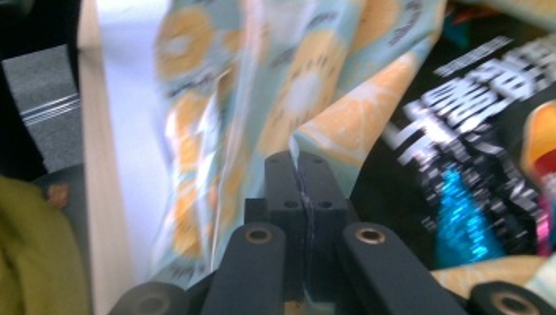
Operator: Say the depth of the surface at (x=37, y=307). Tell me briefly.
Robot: Maybe 23.6 cm.
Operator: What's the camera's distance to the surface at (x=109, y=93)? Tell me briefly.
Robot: That's 26.8 cm.
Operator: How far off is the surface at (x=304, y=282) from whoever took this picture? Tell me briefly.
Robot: Estimated at 8.1 cm.
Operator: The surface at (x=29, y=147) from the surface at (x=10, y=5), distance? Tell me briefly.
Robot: Somewhere around 21.3 cm.
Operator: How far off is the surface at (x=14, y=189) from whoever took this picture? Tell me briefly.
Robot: Estimated at 29.9 cm.
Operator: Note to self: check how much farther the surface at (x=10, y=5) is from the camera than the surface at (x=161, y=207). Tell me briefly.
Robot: Depth difference is 9.1 cm.
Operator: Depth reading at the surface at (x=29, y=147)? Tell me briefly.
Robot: 44.1 cm, roughly.
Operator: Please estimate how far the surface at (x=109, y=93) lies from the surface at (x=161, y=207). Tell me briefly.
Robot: roughly 12.2 cm
